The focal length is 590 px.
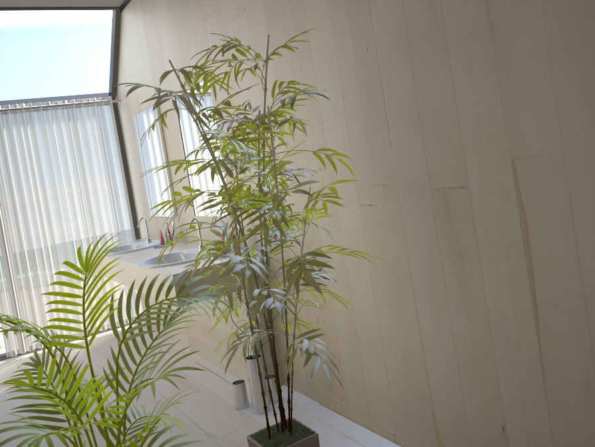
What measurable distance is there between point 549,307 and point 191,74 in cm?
137

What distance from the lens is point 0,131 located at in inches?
195

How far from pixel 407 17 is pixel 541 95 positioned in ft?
2.01

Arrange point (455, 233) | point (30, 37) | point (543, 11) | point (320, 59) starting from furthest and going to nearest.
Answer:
point (30, 37) > point (320, 59) > point (455, 233) > point (543, 11)

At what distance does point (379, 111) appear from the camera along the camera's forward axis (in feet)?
7.37

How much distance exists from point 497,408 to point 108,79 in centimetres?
1451

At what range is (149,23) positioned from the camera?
170 inches

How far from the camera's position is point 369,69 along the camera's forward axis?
2.25m

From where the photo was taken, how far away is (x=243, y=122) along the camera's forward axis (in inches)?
75.0

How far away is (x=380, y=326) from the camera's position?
2531mm

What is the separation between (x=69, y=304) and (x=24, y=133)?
389 cm

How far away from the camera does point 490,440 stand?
210cm

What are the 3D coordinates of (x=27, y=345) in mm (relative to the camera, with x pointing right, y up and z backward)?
(-2274, -1014, -5126)

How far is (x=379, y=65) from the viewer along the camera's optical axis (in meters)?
2.19

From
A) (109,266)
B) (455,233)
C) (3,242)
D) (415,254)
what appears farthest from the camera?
(3,242)

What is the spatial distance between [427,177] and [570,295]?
63 centimetres

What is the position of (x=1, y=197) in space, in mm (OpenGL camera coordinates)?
(-2469, 221, -4984)

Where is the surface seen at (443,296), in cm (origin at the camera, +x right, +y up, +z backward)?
(53, -26, -215)

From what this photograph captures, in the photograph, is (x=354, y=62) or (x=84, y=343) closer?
(x=354, y=62)

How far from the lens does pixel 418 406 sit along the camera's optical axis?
2414 mm

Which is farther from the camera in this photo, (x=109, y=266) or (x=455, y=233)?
(x=109, y=266)

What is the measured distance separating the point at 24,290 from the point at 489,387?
4.24 m

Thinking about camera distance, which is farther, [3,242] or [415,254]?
[3,242]
